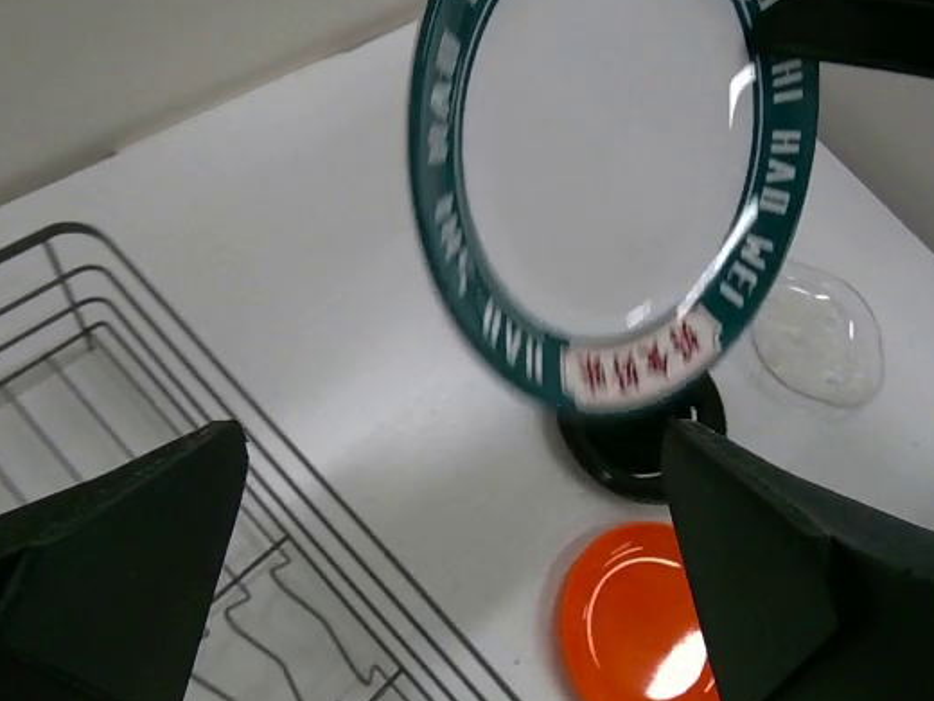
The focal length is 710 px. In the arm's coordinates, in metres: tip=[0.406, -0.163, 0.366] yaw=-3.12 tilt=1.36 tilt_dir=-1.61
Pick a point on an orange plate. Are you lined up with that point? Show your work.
Orange plate: at (627, 622)
Going straight down, the gripper lands at: (329, 619)
Error right in the image ~ 0.207 m
Error up in the image ~ 0.002 m
Image right, in the arm's axes = (cos(yaw), sin(yaw)) = (cos(-3.12), sin(-3.12)) = (-1.000, -0.022)
Image up, in the arm's axes = (-sin(yaw), cos(yaw)) = (0.022, -1.000)
Move = error right * image right + error up * image up = 0.207 * (-1.000, -0.022) + 0.002 * (0.022, -1.000) = (-0.207, -0.007) m
New position = tip + move = (0.406, -0.163) + (-0.207, -0.007) = (0.199, -0.170) m
Length of the move = sqrt((-0.207)**2 + (-0.007)**2) = 0.207 m
Lined up (within 0.02 m)? 0.207 >= 0.02, so no
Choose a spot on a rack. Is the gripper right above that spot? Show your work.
Rack: at (49, 365)
Going straight down, the gripper lands at: (329, 619)
Error right in the image ~ -0.198 m
Error up in the image ~ 0.153 m
Image right, in the arm's axes = (cos(yaw), sin(yaw)) = (cos(-3.12), sin(-3.12)) = (-1.000, -0.022)
Image up, in the arm's axes = (-sin(yaw), cos(yaw)) = (0.022, -1.000)
Move = error right * image right + error up * image up = -0.198 * (-1.000, -0.022) + 0.153 * (0.022, -1.000) = (0.201, -0.149) m
New position = tip + move = (0.406, -0.163) + (0.201, -0.149) = (0.607, -0.312) m
Length of the move = sqrt(0.201**2 + (-0.149)**2) = 0.250 m
Lined up (within 0.02 m)? 0.250 >= 0.02, so no
